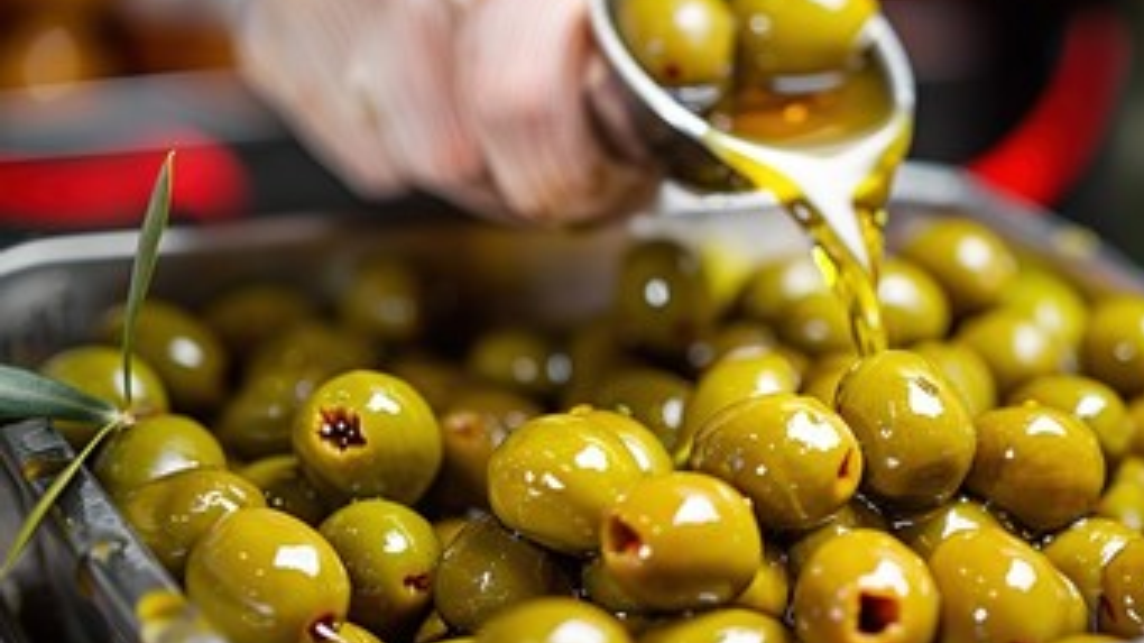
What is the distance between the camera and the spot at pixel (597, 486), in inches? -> 18.4 in
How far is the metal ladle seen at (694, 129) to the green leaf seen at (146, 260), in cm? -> 9.9 cm
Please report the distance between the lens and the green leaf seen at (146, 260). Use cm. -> 49.5 cm
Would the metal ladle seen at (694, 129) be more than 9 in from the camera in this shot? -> yes
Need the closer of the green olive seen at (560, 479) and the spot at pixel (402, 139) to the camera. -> the green olive seen at (560, 479)
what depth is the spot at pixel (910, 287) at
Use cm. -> 57.3 cm
